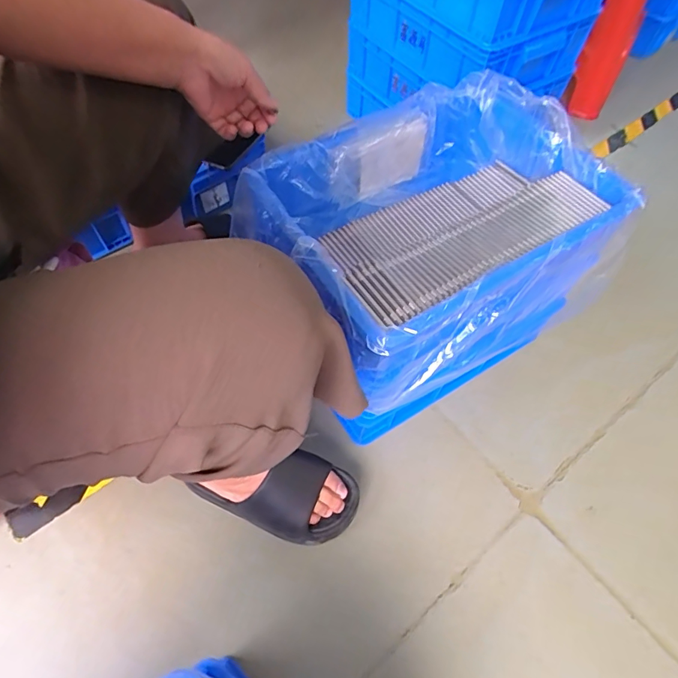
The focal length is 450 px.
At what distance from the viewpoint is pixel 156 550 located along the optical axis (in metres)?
0.605

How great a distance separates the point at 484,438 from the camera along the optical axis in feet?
2.293

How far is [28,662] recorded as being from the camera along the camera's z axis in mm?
535

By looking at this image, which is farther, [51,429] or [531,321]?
[531,321]

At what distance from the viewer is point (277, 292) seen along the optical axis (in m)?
0.257

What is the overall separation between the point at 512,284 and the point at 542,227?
0.371 feet

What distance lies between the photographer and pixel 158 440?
25.9 cm

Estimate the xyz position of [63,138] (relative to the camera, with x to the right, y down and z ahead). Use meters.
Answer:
(-0.272, -0.198, 0.441)

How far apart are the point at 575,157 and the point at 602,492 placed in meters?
0.484

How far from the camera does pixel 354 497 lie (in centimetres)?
60.0

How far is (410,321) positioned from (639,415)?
54.1 cm

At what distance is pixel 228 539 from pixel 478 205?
1.863 ft

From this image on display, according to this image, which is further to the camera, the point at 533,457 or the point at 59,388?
the point at 533,457

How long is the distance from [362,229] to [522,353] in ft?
1.272

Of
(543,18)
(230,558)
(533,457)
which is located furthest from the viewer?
(543,18)

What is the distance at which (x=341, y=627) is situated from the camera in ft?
1.879

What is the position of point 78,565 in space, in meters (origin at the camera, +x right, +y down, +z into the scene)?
(-0.345, 0.300, 0.591)

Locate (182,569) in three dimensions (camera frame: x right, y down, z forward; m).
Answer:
(-0.209, 0.308, 0.598)

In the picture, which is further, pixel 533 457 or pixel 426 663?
pixel 533 457

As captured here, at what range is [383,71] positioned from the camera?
3.062ft

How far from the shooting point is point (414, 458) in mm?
677

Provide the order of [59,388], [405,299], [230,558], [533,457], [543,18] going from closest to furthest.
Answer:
[59,388], [405,299], [230,558], [533,457], [543,18]

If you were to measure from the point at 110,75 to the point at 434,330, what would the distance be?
0.388m
